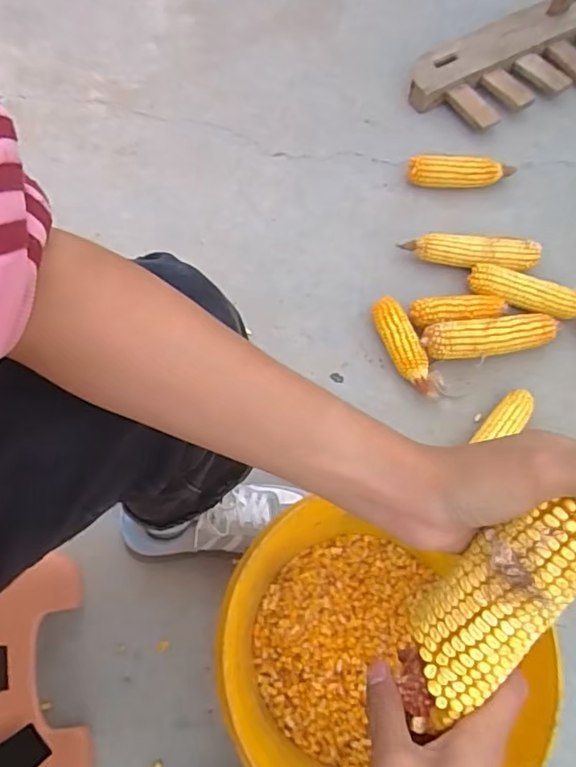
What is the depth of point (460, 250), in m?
0.823
